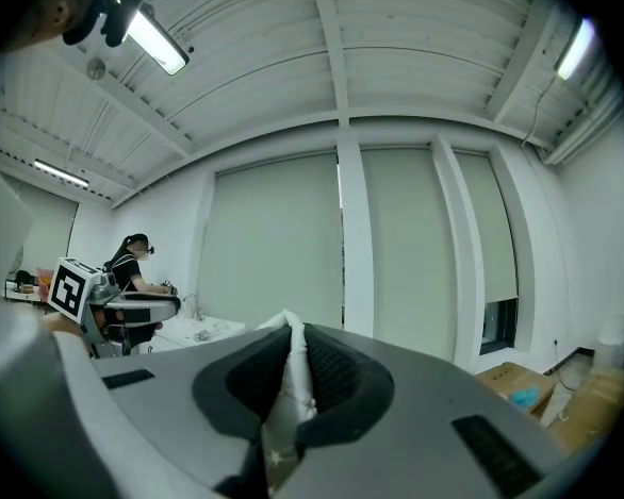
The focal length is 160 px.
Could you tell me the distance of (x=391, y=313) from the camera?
3.791 ft

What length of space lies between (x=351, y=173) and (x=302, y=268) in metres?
0.913

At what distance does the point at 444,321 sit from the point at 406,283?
477mm

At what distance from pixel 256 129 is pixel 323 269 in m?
1.535

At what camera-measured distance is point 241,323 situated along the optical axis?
1287 millimetres

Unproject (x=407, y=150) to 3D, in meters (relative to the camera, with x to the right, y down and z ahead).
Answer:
(0.992, -1.007, 1.374)

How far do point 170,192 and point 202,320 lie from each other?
185.2 cm

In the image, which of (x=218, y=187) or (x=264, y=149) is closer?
(x=264, y=149)

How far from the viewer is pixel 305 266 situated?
4.428ft

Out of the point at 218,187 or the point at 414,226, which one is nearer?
the point at 414,226

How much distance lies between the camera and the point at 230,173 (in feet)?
5.647

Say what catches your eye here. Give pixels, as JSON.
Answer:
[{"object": "white mat", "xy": [282, 403]}]

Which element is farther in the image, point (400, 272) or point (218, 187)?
point (218, 187)

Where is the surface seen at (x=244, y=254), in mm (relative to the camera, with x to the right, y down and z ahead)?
(-650, 53, 1470)

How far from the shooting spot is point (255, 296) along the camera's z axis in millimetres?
1372

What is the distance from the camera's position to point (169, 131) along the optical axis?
117.0 cm

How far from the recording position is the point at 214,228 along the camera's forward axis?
160.0 cm

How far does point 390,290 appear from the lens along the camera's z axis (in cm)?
119.0
